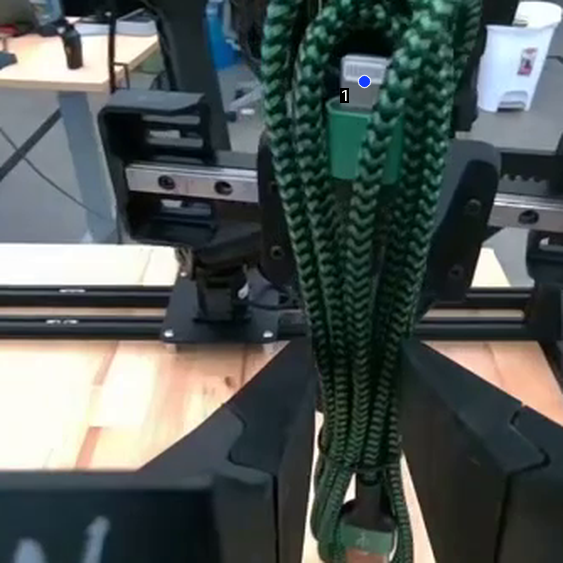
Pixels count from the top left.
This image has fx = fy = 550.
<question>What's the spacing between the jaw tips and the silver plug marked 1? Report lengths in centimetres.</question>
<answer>5.4</answer>
